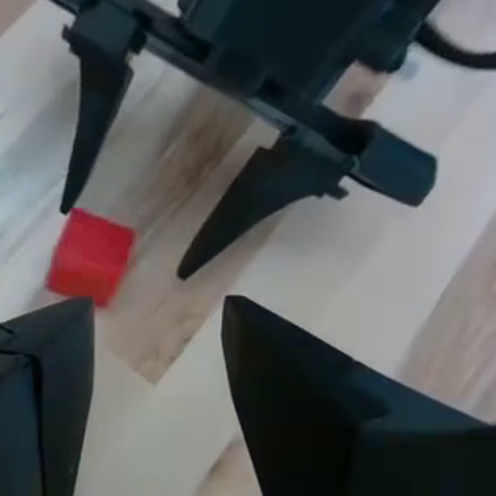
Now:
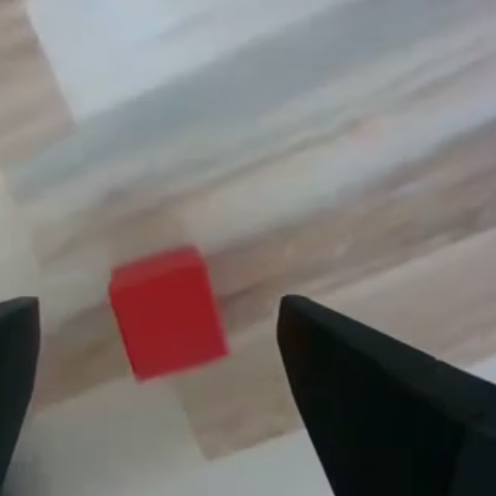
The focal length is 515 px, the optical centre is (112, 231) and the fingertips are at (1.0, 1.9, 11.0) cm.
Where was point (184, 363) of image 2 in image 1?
[105, 295]
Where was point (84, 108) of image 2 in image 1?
out of view
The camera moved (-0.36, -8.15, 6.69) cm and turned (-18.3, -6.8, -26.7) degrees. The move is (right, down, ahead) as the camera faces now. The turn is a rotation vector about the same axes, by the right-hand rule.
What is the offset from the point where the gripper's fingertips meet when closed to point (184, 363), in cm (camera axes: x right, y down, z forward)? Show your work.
In image 1: (105, 295)
Lens distortion: small
With the camera's turn undone = (105, 295) rotated by (18.3, 6.8, 26.7) degrees = (175, 139)
Shift in y = 139 − 363 = -224 px
Pixels from centre = 139 − 231 = -92 px
Depth = (focal length × move down − pixels from centre × move ahead) ÷ shift = (515 × (-8.15) − (-92) × 6.69) ÷ (-224) = (-4197.25 − (-615.48)) ÷ (-224) = -3581.77 ÷ (-224) = 16.0 cm
Right of the camera = (x − centre x) × depth ÷ focal length = (184 − 112) × 16.0 ÷ 515 = 2.2 cm
Down from the camera = (y − centre y) × depth ÷ focal length = (363 − 231) × 16.0 ÷ 515 = 4.1 cm
Offset = (right, down, depth) − fingertips = (2.2, 4.1, 16.0) − (1.0, 1.9, 11.0) = (1.2, 2.2, 5.0) cm
If I closed now, would that point be between the fingertips? no
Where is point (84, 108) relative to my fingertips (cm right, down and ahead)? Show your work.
In image 1: out of view, so can't triangulate
Depth ≈ 16.9 cm
Right of the camera = (x − centre x) × depth ÷ focal length = (84 − 112) × 16.9 ÷ 515 = -0.9 cm
Down from the camera = (y − centre y) × depth ÷ focal length = (108 − 231) × 16.9 ÷ 515 = -4.0 cm
Offset = (right, down, depth) − fingertips = (-0.9, -4.0, 16.9) − (1.0, 1.9, 11.0) = (-1.9, -5.9, 5.9) cm
If I closed now, would that point be between the fingertips? no
